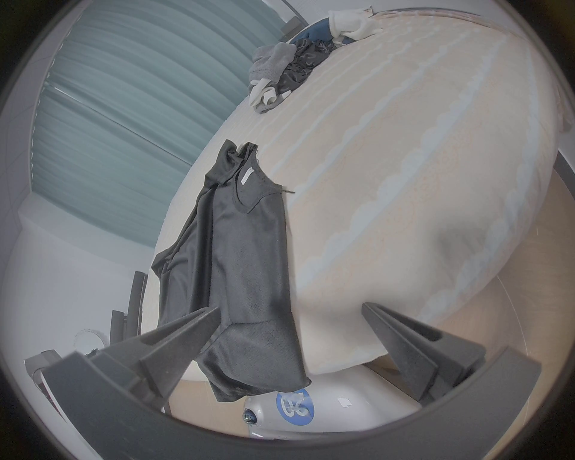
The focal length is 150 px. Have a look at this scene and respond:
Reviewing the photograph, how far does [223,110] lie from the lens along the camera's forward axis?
1.179m

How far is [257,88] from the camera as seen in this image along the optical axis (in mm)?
304

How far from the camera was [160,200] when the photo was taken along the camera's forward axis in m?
1.594

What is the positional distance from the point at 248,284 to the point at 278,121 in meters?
0.298

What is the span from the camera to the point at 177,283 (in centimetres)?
31.2

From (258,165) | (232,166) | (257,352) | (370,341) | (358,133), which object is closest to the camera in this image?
(370,341)

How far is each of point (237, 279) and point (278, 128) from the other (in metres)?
0.266

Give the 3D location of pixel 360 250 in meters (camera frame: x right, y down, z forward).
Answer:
(0.050, 0.014, 0.098)

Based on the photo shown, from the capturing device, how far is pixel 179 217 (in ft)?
1.895

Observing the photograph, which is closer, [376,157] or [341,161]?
[376,157]

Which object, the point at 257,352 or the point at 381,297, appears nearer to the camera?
the point at 381,297

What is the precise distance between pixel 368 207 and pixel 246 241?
13.2 cm

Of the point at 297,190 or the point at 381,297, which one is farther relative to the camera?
the point at 297,190

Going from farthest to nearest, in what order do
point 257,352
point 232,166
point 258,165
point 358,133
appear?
point 232,166, point 258,165, point 358,133, point 257,352

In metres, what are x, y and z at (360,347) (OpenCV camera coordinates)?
(0.048, 0.076, 0.081)

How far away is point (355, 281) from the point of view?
94 mm

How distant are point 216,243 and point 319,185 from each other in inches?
7.28

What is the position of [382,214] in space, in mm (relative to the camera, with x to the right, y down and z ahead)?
(65, -11, 96)

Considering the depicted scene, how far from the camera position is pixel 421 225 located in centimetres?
7.7

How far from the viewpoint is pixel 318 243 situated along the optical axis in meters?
0.122

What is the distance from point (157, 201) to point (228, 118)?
145.2cm

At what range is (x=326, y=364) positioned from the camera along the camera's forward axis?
0.090 m

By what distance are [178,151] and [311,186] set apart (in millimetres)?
1802
